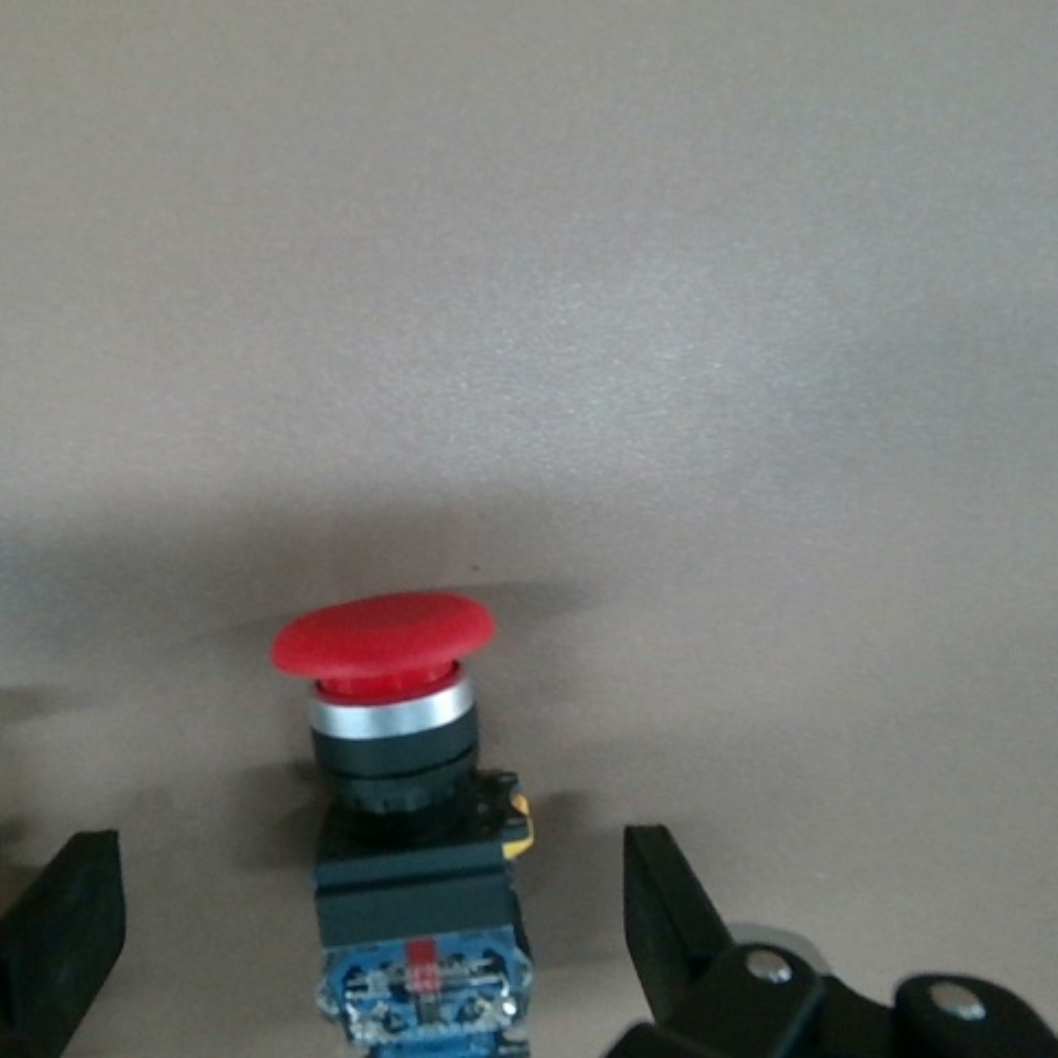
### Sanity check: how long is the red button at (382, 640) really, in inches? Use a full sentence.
Lengthwise, the red button at (382, 640) comes in at around 1.6 in.

